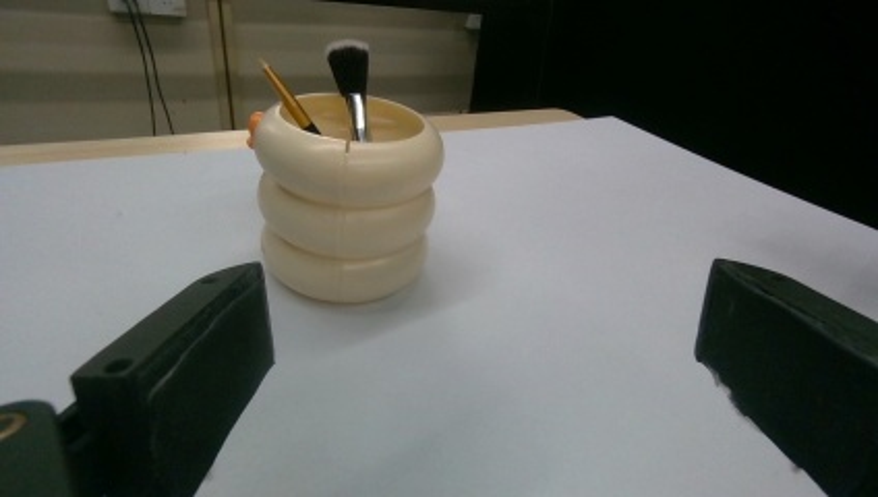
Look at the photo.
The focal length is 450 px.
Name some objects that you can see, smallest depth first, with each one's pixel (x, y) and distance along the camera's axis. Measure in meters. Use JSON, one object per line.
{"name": "cream ribbed cup", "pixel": [346, 220], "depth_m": 0.228}
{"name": "black makeup brush", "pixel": [348, 61], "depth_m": 0.258}

